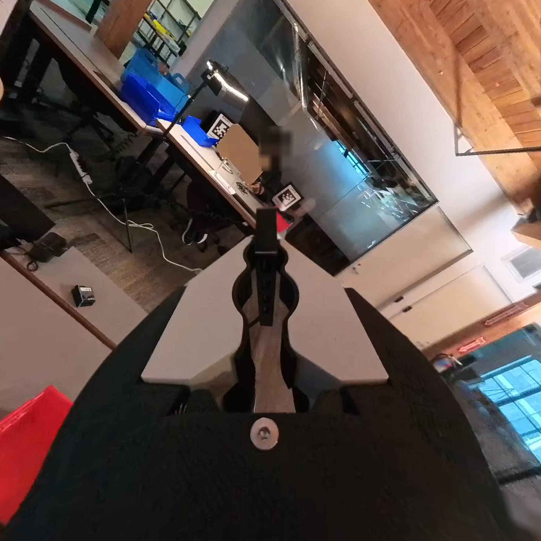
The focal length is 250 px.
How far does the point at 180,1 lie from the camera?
3423mm

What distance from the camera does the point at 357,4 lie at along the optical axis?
281.5cm

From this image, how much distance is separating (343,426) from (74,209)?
2261mm

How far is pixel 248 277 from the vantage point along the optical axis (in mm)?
108

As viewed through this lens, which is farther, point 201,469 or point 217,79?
point 217,79

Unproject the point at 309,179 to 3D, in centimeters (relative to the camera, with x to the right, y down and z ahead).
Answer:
(59.6, -139.8, 373.7)

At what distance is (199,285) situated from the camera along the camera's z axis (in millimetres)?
97

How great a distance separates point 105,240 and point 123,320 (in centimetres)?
133.5

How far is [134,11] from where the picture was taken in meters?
2.120

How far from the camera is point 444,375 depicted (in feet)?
13.380

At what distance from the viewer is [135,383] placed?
6.4 cm

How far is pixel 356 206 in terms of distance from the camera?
3797 mm

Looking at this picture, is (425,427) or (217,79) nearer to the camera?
(425,427)

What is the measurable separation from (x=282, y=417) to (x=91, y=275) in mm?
914

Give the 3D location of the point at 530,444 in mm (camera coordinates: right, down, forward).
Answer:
(3534, 2353, 3526)

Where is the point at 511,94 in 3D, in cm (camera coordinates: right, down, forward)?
(259.8, -190.9, 263.9)

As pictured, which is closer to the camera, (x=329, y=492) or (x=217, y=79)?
(x=329, y=492)

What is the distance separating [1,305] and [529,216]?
4.991 metres

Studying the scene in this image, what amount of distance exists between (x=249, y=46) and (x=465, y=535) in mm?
4427

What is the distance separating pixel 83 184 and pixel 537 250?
5.546 metres

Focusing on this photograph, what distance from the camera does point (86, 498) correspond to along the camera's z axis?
4.3 centimetres
